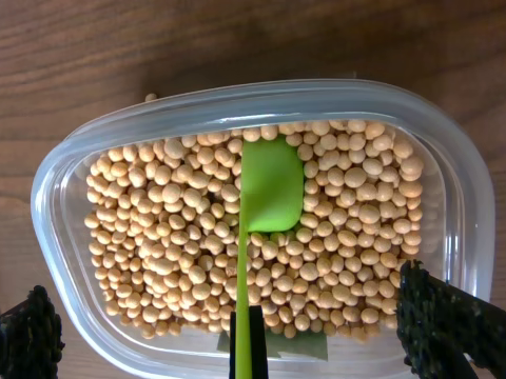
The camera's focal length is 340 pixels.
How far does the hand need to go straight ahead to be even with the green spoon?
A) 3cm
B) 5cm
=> B)
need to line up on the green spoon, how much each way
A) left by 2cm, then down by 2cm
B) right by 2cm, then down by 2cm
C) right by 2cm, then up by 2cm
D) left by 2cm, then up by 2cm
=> C)
